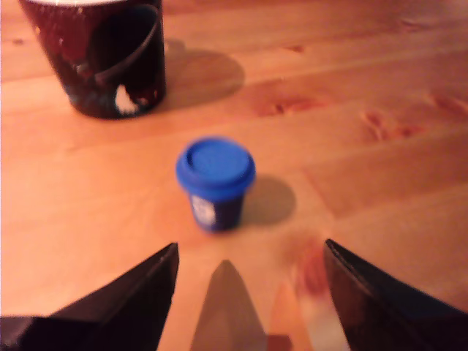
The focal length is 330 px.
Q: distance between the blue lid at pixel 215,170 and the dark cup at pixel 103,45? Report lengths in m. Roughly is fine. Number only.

0.11

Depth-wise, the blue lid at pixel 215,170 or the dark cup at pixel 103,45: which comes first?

blue lid

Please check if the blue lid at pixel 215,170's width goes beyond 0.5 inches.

Yes.

